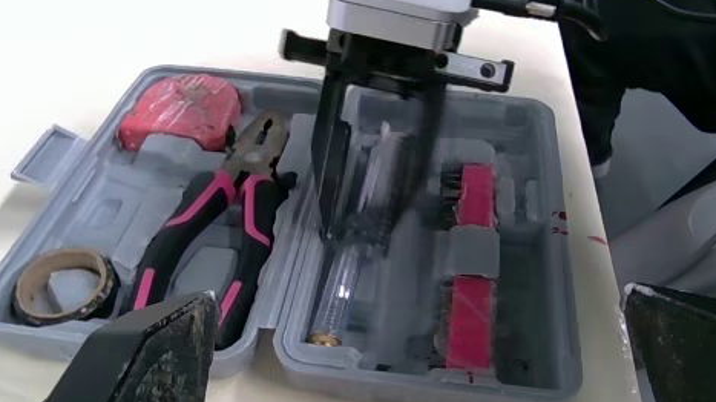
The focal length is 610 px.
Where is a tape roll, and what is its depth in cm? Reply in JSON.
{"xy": [34, 280], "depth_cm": 24.8}
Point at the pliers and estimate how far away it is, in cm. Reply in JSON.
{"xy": [249, 178], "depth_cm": 28.5}
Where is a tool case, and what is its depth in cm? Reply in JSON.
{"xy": [112, 195], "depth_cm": 29.2}
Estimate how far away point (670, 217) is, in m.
0.44
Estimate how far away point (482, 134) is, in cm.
32.0
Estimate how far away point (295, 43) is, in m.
0.25
